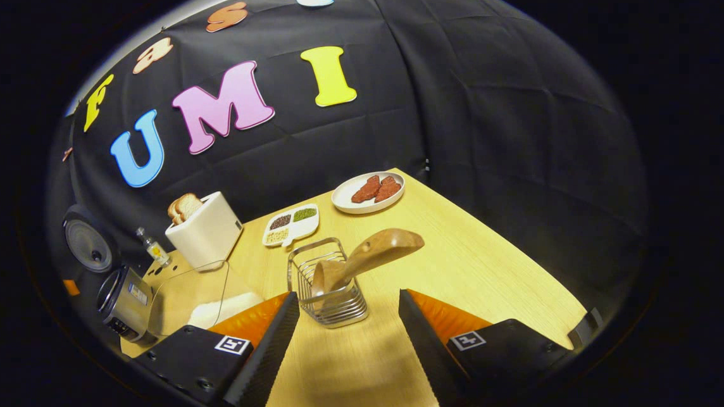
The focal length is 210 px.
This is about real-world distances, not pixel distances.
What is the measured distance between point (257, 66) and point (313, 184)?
0.57 metres

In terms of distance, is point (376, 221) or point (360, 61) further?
point (360, 61)

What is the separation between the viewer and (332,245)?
392mm

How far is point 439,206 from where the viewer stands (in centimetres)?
42.0

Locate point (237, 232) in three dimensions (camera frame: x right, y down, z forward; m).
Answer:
(-0.371, 0.099, 0.522)

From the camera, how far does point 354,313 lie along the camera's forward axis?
0.21 metres

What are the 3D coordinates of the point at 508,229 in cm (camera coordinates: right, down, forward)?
(61.1, 11.8, 67.8)

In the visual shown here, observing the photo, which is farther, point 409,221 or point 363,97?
point 363,97

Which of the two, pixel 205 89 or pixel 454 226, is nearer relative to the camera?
pixel 454 226

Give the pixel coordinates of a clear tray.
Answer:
(205, 290)

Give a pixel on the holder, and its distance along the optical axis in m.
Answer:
[350,313], 0.208 m

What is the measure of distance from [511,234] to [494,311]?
0.68 m

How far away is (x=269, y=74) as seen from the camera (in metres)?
0.52

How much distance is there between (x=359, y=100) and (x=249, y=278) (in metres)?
0.74

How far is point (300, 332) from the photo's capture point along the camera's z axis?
0.22 metres

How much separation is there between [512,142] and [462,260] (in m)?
0.57

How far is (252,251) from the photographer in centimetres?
44.5

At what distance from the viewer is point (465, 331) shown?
0.237ft

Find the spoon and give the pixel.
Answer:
(364,257)

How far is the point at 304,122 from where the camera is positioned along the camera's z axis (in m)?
0.65
